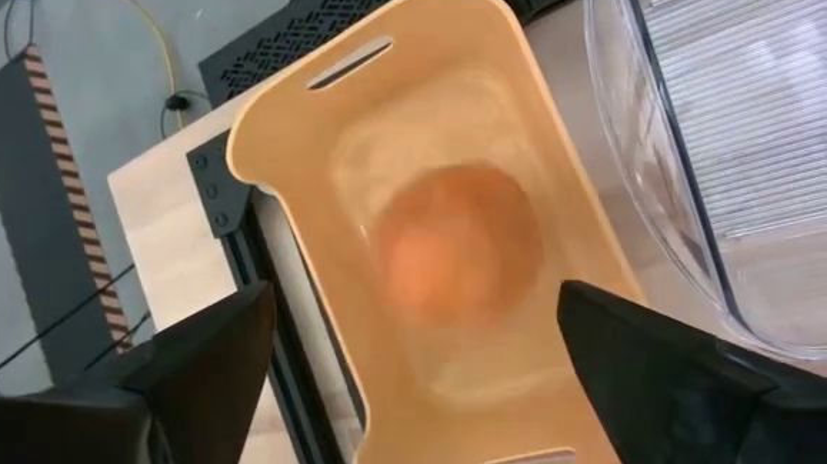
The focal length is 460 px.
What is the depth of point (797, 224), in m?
0.20
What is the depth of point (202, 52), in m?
1.38
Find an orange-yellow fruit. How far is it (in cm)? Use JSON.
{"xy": [457, 246], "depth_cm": 26.4}
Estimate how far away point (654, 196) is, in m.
0.14
